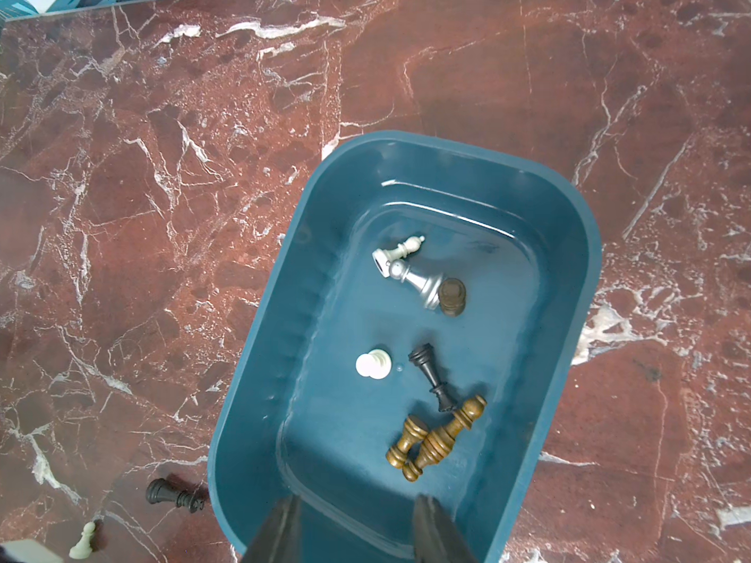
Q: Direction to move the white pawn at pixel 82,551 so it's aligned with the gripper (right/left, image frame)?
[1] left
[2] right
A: [2]
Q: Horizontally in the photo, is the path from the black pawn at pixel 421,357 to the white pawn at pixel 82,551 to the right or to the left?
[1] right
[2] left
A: [2]
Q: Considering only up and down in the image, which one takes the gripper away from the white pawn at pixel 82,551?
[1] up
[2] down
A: [1]
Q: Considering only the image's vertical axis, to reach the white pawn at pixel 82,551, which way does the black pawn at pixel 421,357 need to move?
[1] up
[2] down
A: [2]
